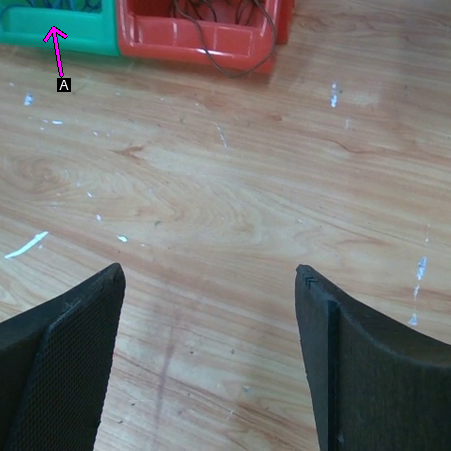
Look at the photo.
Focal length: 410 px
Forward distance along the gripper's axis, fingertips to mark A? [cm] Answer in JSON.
{"answer_cm": 24.0}
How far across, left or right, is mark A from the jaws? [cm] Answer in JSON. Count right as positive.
{"right_cm": -13.2}
